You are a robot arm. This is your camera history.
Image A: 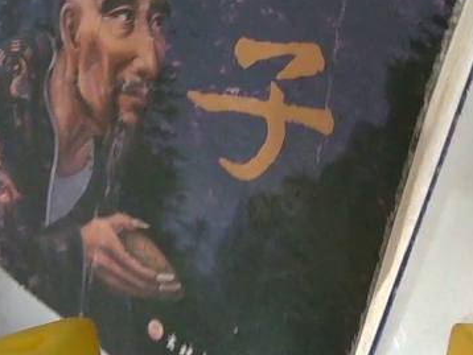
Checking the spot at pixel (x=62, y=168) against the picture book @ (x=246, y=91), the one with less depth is the picture book @ (x=246, y=91).
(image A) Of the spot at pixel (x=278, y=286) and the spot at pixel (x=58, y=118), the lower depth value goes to the spot at pixel (x=278, y=286).
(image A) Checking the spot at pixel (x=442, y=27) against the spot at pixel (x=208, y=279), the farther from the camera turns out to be the spot at pixel (x=208, y=279).
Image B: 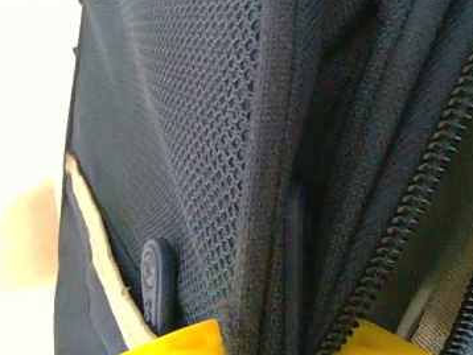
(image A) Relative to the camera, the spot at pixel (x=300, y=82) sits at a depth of 10.3 centimetres.
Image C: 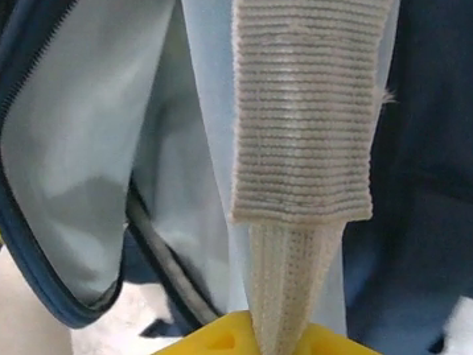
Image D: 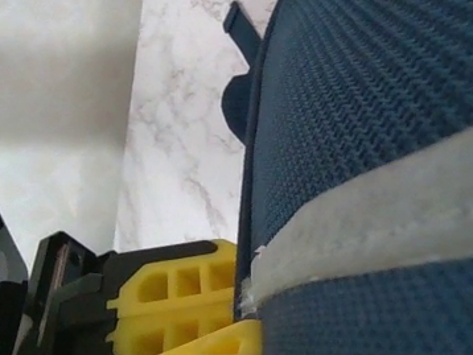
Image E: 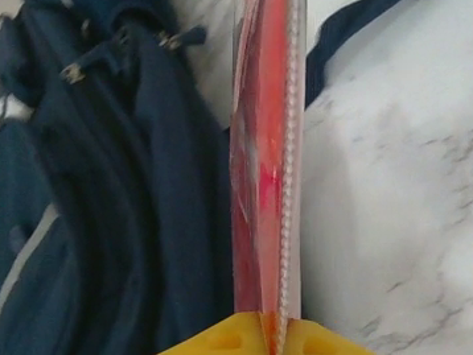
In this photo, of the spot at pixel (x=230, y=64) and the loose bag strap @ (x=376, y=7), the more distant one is the spot at pixel (x=230, y=64).
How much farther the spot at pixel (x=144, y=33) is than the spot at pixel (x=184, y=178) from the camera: 5.4 centimetres.
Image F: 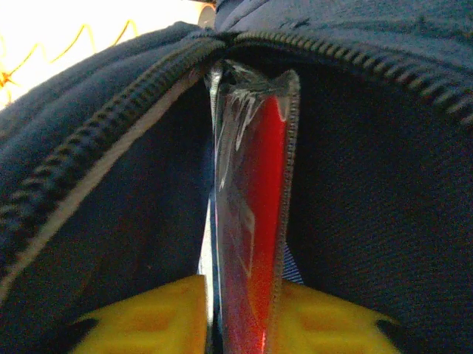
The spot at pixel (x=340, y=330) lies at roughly 6.1 centimetres from the camera.
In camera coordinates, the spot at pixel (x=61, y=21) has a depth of 40.9 centimetres.
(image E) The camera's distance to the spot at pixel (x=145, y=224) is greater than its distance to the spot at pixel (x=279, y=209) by 18.3 centimetres.
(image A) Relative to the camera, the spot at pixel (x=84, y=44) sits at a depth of 13.9 centimetres.
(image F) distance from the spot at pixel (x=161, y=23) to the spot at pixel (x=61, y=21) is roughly 13.8 centimetres
